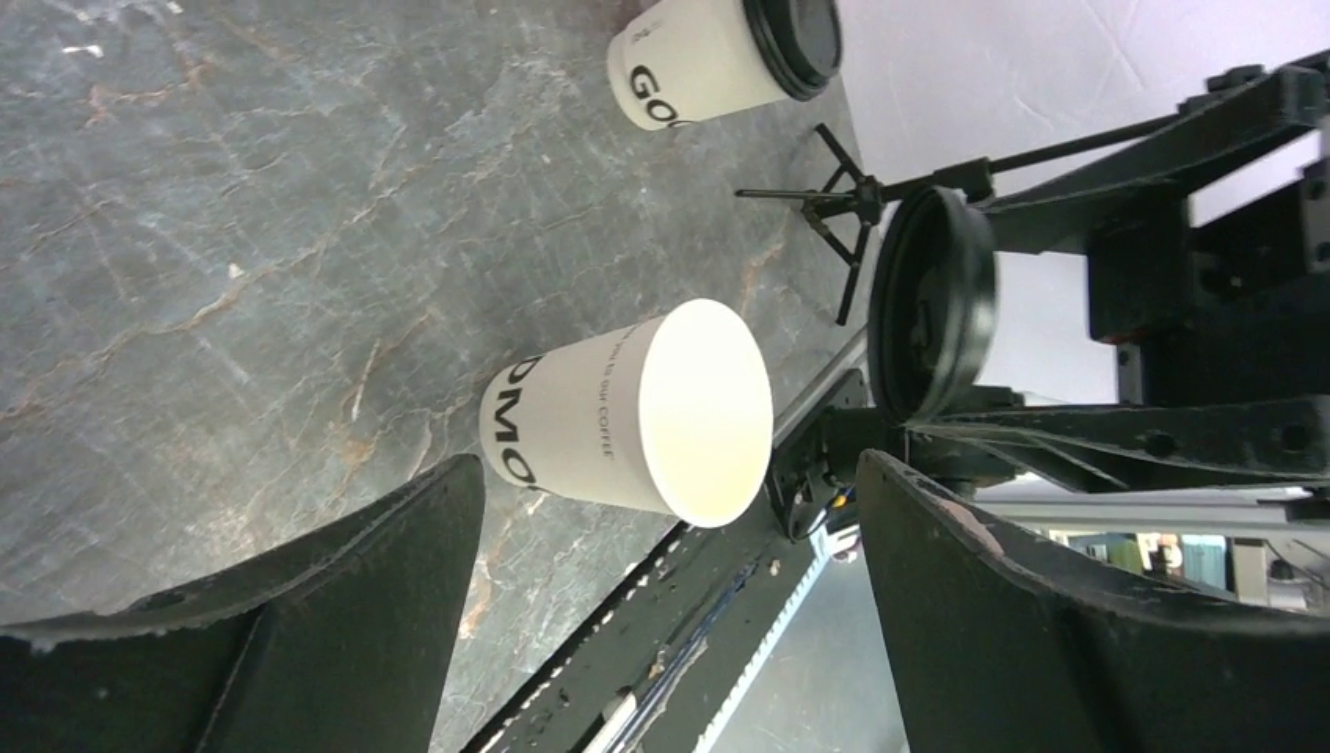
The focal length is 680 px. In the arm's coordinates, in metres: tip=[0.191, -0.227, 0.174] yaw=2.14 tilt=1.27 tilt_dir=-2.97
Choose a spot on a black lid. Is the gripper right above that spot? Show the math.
Black lid: at (795, 43)
Spot straight below the gripper: (319, 485)
Gap right in the picture ≈ 0.153 m
Gap up in the picture ≈ 0.218 m
Picture right, in the arm's axes = (cos(yaw), sin(yaw)) = (cos(2.14), sin(2.14)) = (-0.539, 0.842)
Picture up, in the arm's axes = (-sin(yaw), cos(yaw)) = (-0.842, -0.539)
Move = gap right × picture right + gap up × picture up = 0.153 × (-0.539, 0.842) + 0.218 × (-0.842, -0.539) = (-0.266, 0.011) m
Target = tip + move = (0.191, -0.227) + (-0.266, 0.011) = (-0.075, -0.216) m
Distance to move = √((-0.266)² + 0.011²) = 0.266 m
Lined up (within 0.02 m)? 0.266 ≥ 0.02, so no
